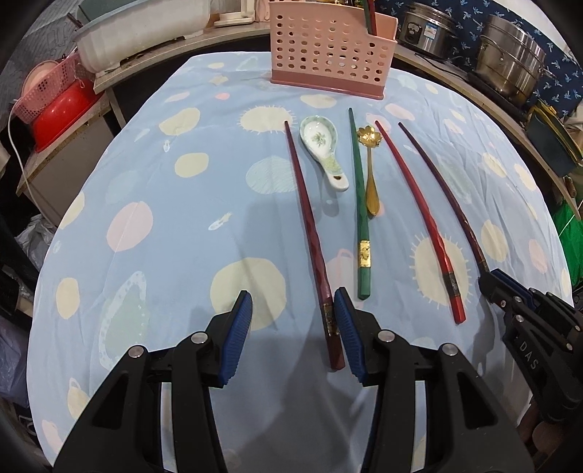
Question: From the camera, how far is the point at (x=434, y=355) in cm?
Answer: 6.6 cm

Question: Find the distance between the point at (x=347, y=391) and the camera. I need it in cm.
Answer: 10.2 cm

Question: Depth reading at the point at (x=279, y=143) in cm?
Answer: 20.9 cm

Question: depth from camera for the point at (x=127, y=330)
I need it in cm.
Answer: 10.8 cm

